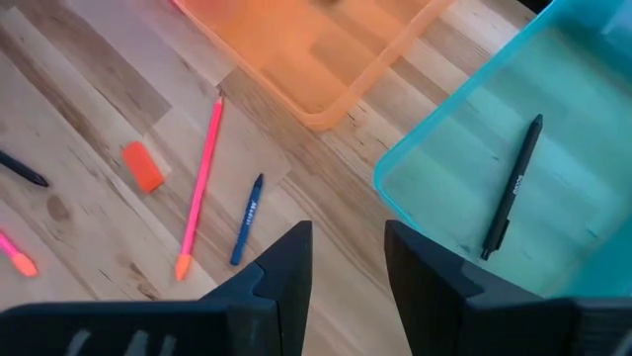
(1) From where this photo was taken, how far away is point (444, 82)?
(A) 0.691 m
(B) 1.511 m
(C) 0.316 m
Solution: (C)
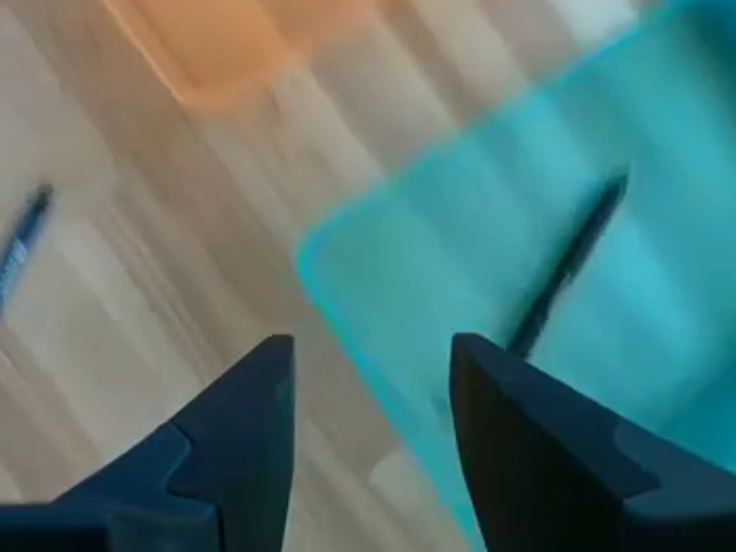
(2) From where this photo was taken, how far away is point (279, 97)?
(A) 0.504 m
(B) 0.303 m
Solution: (B)
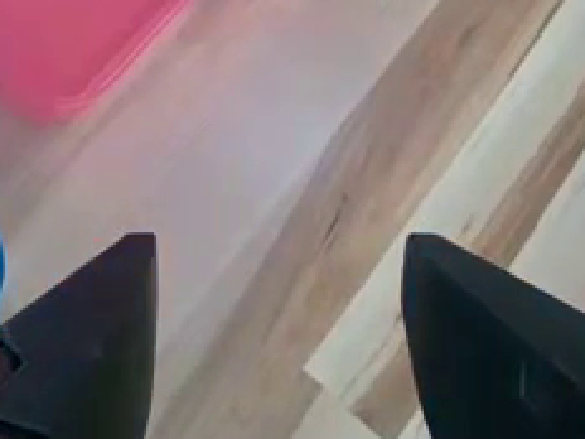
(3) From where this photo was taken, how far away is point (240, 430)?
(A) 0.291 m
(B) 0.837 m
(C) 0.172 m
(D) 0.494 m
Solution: (A)
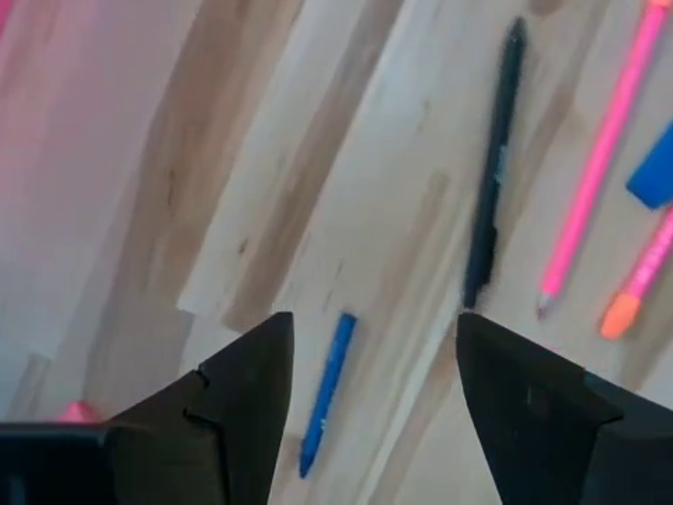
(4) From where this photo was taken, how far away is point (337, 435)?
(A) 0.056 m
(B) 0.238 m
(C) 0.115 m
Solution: (B)
